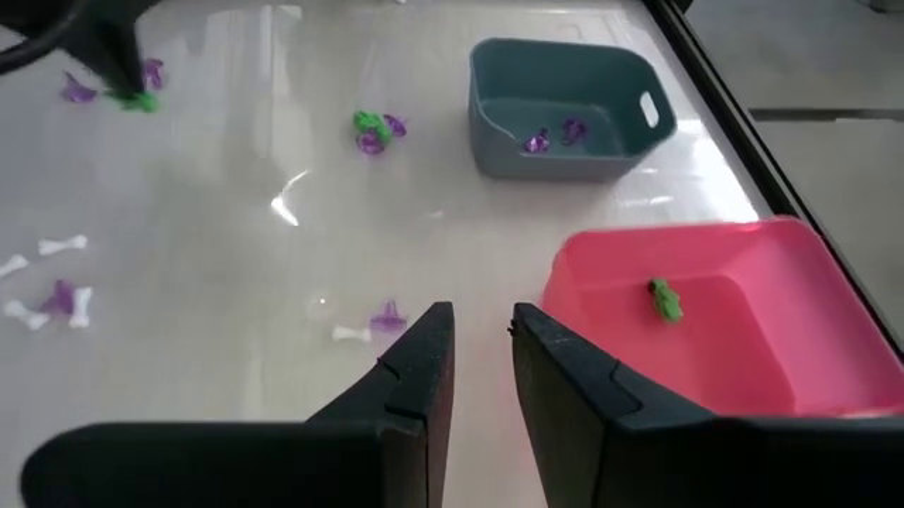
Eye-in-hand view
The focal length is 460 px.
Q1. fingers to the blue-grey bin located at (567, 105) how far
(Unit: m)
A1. 0.355

